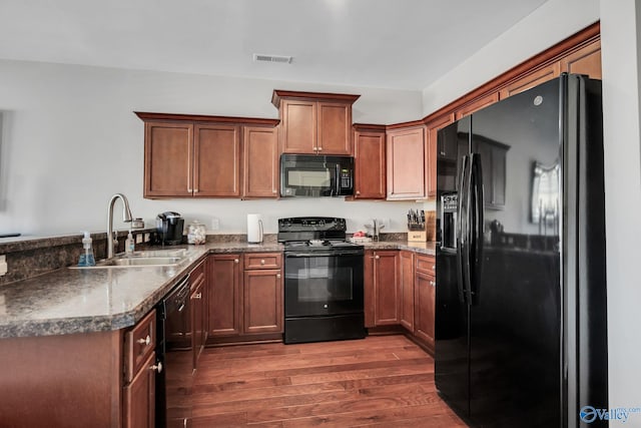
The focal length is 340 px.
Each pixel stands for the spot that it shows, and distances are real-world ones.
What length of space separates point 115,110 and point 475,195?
350cm

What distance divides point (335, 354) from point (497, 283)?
1.68 metres

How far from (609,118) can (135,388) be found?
2085 millimetres

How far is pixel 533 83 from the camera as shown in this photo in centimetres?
220

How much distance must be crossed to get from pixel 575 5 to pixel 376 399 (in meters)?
2.87

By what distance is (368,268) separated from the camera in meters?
3.28

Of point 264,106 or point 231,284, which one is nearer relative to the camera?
point 231,284

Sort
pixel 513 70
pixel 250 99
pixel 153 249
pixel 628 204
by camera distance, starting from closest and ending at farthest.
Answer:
pixel 628 204
pixel 513 70
pixel 153 249
pixel 250 99

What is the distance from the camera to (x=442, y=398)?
2.17 m

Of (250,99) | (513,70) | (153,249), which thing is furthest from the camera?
(250,99)

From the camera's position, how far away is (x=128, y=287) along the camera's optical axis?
1347mm

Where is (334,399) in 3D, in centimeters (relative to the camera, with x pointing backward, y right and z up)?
(-217, 9, -120)

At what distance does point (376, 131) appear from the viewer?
11.9 feet

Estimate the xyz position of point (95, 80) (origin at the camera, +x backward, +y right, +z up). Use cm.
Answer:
(-342, -229, 136)

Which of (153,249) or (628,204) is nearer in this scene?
(628,204)

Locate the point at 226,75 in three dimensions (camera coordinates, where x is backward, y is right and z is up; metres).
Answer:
(-3.65, -1.02, 1.51)

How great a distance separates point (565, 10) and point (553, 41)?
0.19 m

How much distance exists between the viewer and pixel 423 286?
2939 mm

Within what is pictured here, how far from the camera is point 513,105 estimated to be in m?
1.58

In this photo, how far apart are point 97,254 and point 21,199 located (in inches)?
72.3

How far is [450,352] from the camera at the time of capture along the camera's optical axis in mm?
2059

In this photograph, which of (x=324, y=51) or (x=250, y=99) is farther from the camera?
(x=250, y=99)

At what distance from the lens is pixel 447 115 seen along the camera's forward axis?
308 centimetres
